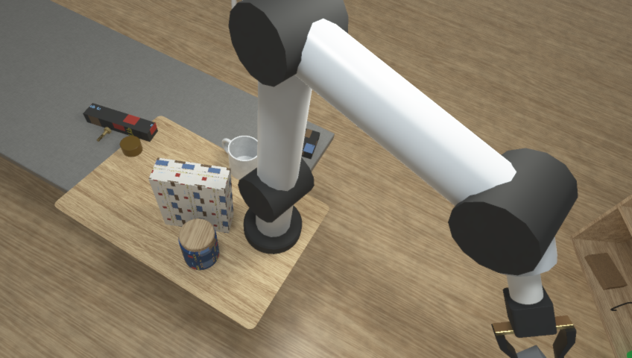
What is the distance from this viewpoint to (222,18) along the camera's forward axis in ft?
8.164

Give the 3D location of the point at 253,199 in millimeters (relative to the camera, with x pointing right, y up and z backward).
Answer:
(-127, -42, -793)

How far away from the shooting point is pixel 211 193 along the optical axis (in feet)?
2.667

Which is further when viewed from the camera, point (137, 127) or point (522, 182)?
point (137, 127)

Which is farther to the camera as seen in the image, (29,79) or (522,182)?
(29,79)

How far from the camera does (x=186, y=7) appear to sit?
2501 millimetres

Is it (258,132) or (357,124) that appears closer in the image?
(357,124)

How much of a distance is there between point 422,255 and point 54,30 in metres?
1.618

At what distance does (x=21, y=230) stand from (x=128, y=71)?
83.5 centimetres

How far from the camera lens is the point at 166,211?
891 mm

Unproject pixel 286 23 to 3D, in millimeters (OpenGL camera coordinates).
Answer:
(-35, 182, -457)

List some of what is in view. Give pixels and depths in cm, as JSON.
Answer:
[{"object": "mug", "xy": [241, 151], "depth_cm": 107.3}, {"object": "jar", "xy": [199, 244], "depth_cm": 81.0}, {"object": "cylinder", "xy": [131, 146], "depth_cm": 102.5}, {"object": "box", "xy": [121, 121], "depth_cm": 106.0}]

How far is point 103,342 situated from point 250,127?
35.94 inches

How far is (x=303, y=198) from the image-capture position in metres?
1.041

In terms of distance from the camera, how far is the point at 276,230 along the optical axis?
2.962ft

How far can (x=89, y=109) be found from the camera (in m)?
1.071

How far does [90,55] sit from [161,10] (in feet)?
4.606

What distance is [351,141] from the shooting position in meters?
2.029
